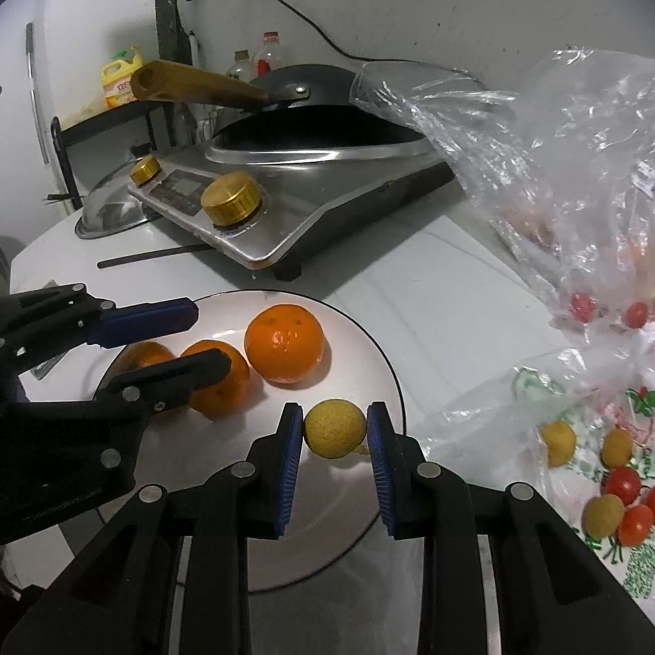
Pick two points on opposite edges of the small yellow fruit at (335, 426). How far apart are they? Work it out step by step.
Actual span ≈ 2.5 cm
Opposite edges: (335, 398), (335, 459)
Span in the image = 459 - 398 = 61 px
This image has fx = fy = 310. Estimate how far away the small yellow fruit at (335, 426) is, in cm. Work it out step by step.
Distance from the camera = focal length · actual span / span in the image = 310 · 2.5 / 61 = 12.7 cm
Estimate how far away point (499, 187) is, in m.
0.251
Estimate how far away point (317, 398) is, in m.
0.175
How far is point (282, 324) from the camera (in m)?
0.161
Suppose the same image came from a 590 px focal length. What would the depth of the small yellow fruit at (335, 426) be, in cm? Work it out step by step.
Distance from the camera = focal length · actual span / span in the image = 590 · 2.5 / 61 = 24.2 cm
